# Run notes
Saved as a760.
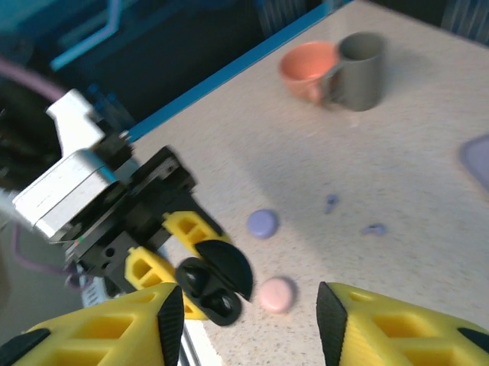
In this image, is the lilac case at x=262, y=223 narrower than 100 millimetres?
yes
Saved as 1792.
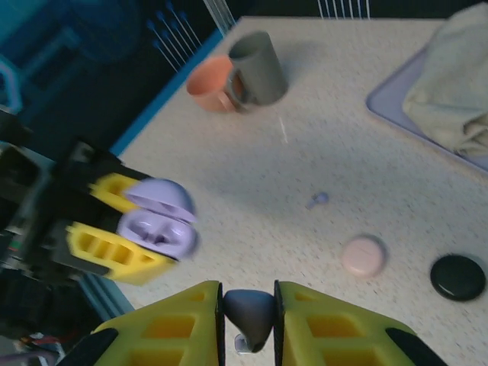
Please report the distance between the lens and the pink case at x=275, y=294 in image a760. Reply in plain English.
Roughly 416 millimetres.
